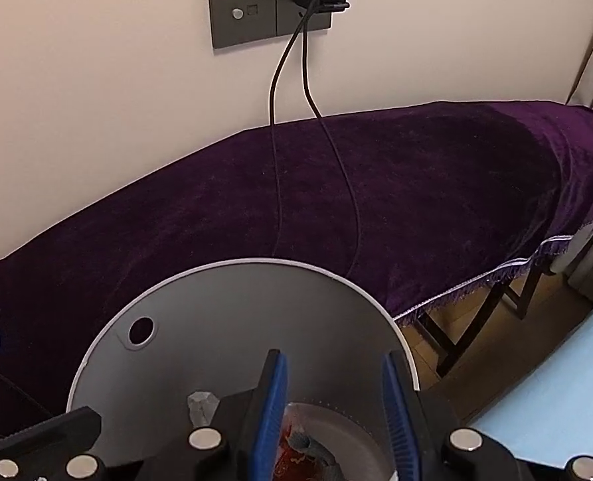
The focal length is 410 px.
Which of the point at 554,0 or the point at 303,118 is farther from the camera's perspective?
the point at 554,0

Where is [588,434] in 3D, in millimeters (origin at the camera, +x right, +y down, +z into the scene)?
(387, 259, 401)

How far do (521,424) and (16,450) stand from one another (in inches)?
21.02

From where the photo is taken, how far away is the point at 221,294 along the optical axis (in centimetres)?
31.6

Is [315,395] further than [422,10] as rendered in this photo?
No

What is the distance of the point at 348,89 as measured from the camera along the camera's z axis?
0.607 metres

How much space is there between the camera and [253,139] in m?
0.538

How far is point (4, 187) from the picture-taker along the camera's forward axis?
0.421 metres

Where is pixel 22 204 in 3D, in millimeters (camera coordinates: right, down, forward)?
(-360, -52, 449)

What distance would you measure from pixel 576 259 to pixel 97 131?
133.1 cm

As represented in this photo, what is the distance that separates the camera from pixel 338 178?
49.4 centimetres

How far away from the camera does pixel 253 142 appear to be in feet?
1.749

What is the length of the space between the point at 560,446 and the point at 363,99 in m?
0.595

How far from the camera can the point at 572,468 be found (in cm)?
5.8

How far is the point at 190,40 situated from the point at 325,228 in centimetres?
28.1

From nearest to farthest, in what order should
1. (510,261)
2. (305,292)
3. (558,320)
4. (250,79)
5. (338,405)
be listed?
(305,292), (338,405), (250,79), (510,261), (558,320)

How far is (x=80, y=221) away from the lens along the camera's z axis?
0.471 meters

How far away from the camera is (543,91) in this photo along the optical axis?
2.870ft

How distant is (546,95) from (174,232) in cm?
99.0

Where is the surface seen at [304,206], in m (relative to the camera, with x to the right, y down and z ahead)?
(0.009, -0.039, 0.467)

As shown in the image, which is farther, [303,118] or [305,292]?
[303,118]

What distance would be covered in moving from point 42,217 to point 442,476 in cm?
55.7

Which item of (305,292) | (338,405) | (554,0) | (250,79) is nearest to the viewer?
(305,292)
